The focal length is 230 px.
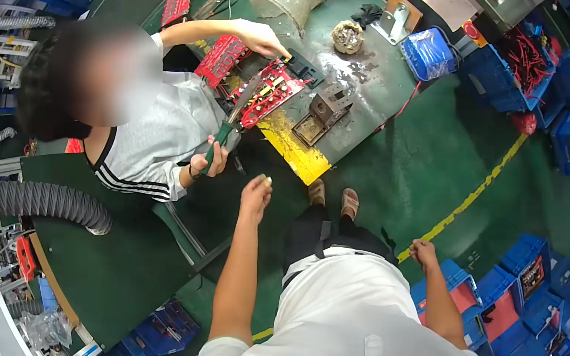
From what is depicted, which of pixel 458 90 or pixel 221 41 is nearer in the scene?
pixel 221 41

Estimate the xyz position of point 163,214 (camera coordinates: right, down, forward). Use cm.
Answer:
(-81.9, 23.4, 137.7)

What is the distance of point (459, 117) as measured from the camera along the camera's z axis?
3.692 ft

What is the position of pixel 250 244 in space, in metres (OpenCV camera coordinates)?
(-0.079, 0.151, 0.499)

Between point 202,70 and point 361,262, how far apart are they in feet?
2.265

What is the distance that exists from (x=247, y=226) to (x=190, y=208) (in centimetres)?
108.0

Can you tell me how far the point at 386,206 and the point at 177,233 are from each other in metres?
1.358

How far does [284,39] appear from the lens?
609 mm

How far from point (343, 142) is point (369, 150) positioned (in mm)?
764

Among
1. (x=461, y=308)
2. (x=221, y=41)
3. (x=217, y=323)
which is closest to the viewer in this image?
(x=217, y=323)

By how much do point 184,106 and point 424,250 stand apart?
890 mm

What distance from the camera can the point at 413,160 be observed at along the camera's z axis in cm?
121.5

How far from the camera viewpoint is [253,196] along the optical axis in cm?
55.3

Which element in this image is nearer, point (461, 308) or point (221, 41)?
point (221, 41)

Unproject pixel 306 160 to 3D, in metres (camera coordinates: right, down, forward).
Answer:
(0.059, -0.049, 0.642)

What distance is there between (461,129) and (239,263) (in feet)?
4.901

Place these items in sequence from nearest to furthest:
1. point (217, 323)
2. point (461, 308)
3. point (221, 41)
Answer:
point (217, 323) → point (221, 41) → point (461, 308)

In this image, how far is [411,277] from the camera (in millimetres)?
1114

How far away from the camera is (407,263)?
1.219 m

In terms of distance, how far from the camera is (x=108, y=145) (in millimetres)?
441

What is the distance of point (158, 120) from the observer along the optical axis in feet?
1.964

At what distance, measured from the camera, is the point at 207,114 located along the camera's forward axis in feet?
2.534
